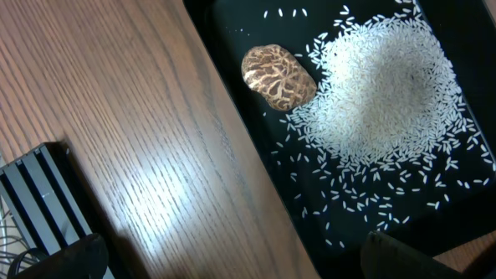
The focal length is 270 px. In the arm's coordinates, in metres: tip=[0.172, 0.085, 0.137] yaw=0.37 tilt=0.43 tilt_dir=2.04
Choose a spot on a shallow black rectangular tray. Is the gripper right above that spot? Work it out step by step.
Shallow black rectangular tray: pixel (233, 28)
Where the gripper would land: (240, 183)
Gap right in the image ≈ -0.007 m
Gap up in the image ≈ 0.137 m
Image right, in the arm's axes = (cos(yaw), sin(yaw)) = (cos(0.37), sin(0.37)) = (0.932, 0.362)
Image up, in the arm's axes = (-sin(yaw), cos(yaw)) = (-0.362, 0.932)
Move = gap right · image right + gap up · image up = -0.007 · (0.932, 0.362) + 0.137 · (-0.362, 0.932) = (-0.056, 0.125) m
Target = tip + move = (0.172, 0.085) + (-0.056, 0.125) = (0.116, 0.210) m
Distance to move = √((-0.056)² + 0.125²) = 0.137 m
Lined up (within 0.02 m)? 0.137 ≥ 0.02, so no
